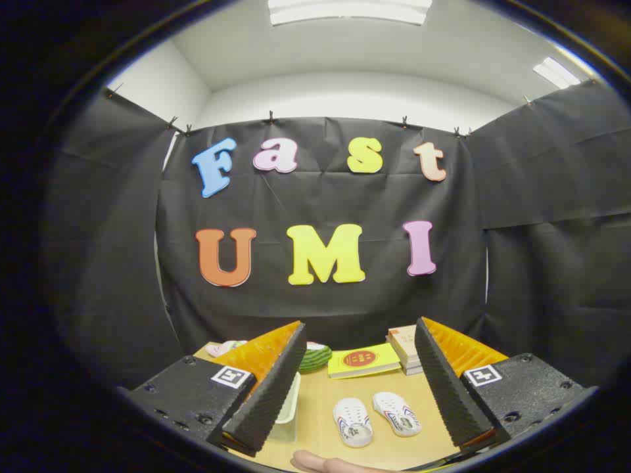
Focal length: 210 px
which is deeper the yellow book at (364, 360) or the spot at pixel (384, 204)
The spot at pixel (384, 204)
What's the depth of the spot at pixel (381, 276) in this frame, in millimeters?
938 mm
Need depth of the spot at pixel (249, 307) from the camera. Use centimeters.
93.4 cm
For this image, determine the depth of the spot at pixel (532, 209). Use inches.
21.7 in
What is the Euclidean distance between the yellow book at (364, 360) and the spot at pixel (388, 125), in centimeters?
135.7 cm
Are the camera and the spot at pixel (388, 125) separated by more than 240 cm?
Nope
